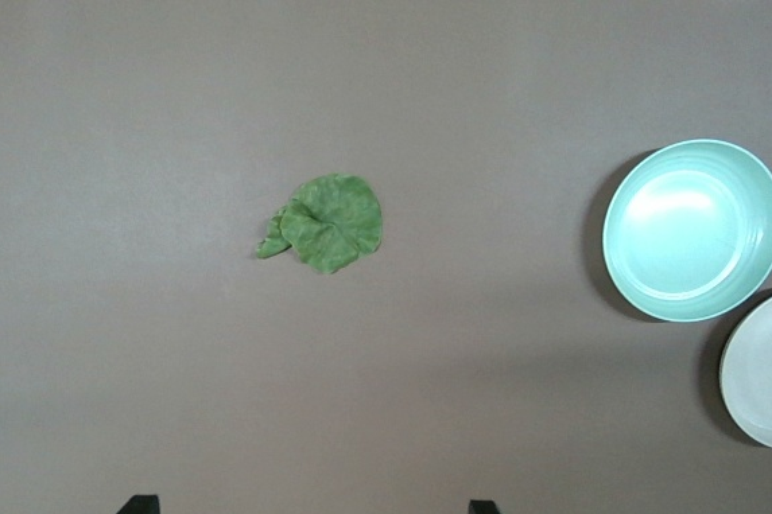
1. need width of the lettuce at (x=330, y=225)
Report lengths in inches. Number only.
4.7
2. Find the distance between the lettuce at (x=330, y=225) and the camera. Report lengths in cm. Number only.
59.1
